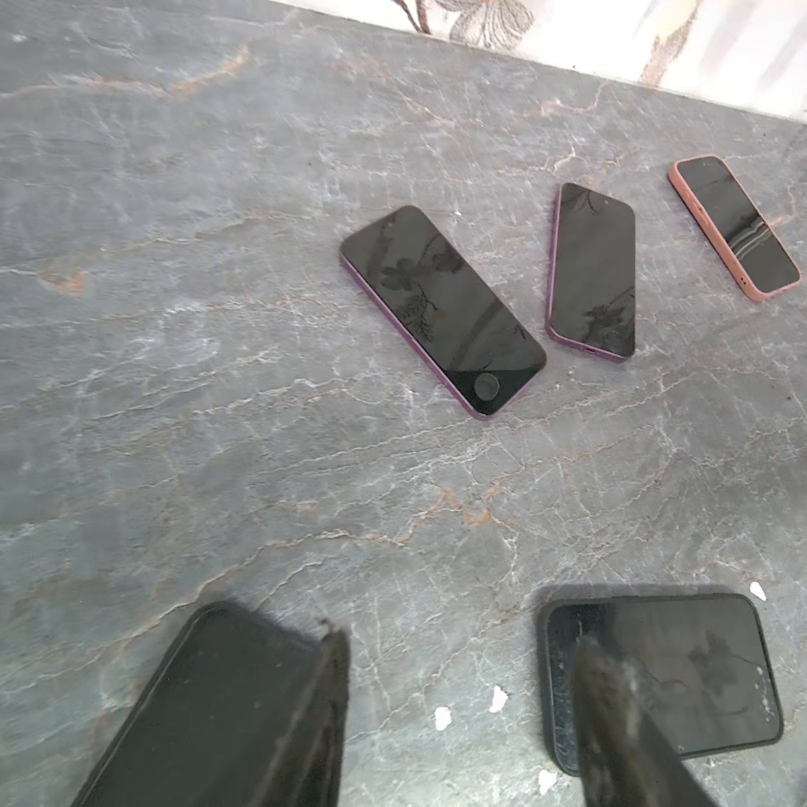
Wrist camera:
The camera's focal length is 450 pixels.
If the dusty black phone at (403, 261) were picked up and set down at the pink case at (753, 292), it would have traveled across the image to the right.
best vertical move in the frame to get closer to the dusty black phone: up
